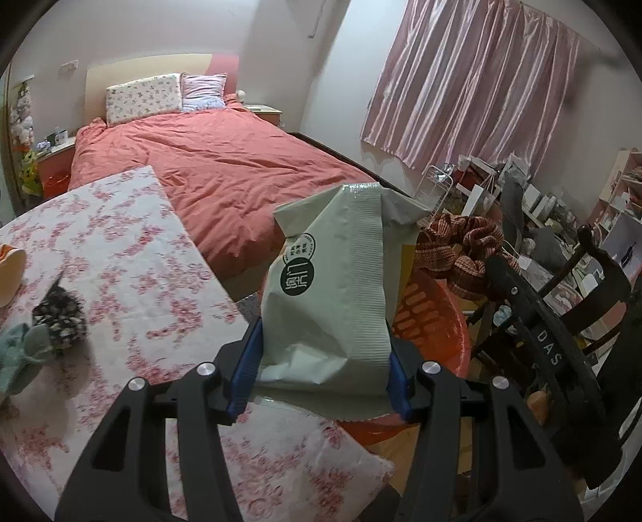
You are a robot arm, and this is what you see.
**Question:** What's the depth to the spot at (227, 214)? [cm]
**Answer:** Roughly 68.4 cm

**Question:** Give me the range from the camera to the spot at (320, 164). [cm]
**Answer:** Roughly 117.5 cm

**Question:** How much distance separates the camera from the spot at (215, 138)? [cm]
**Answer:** Roughly 119.4 cm

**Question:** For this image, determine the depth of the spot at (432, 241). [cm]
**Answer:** Roughly 17.7 cm

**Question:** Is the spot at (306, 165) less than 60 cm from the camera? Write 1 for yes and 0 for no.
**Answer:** 0

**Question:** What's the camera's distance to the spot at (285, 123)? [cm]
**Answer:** Roughly 268.1 cm

